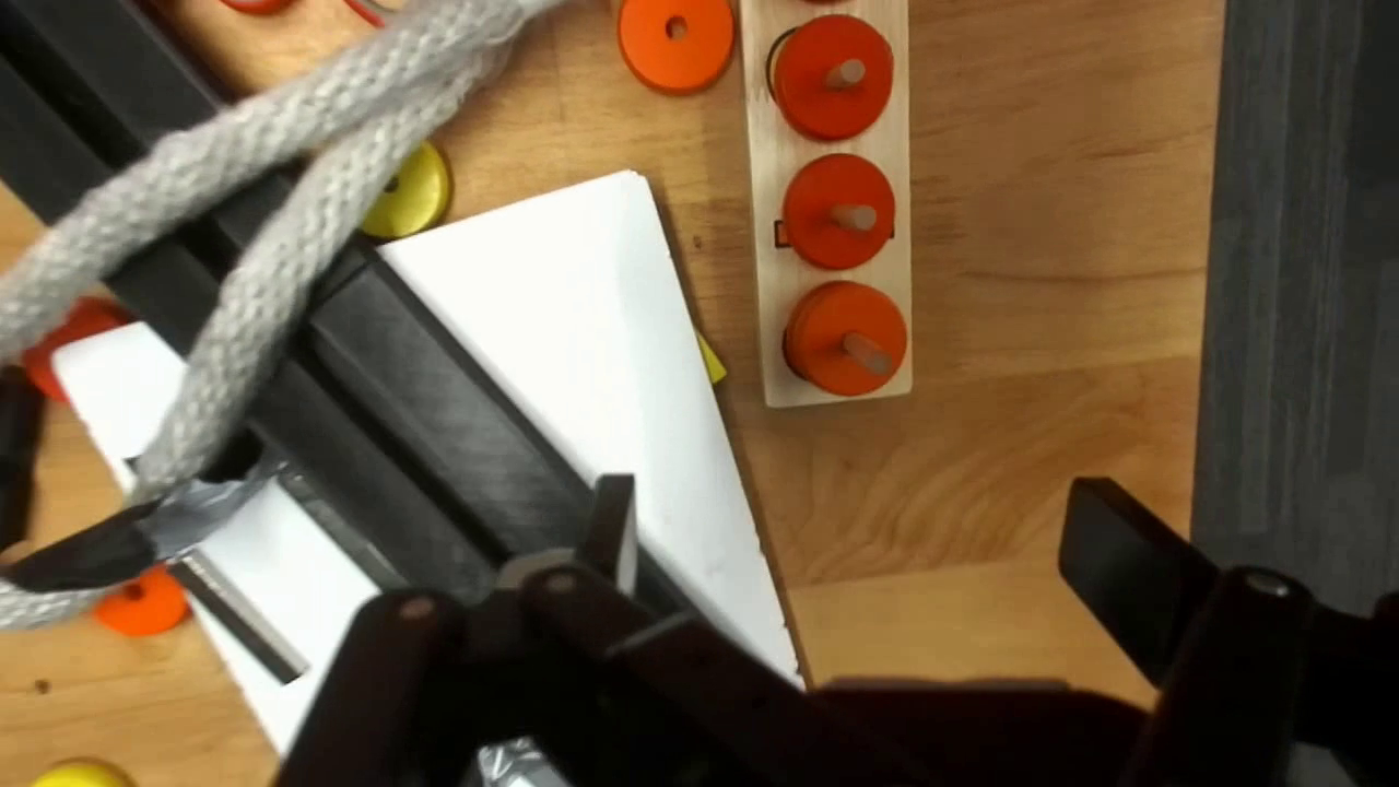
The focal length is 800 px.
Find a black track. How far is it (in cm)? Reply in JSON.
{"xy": [425, 403], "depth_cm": 24.8}
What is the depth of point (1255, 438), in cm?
131.6
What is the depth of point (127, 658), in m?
0.303
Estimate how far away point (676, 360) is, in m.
0.265
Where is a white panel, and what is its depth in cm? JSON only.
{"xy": [612, 329], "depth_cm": 26.1}
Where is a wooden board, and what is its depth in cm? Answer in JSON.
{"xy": [775, 164], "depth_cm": 26.3}
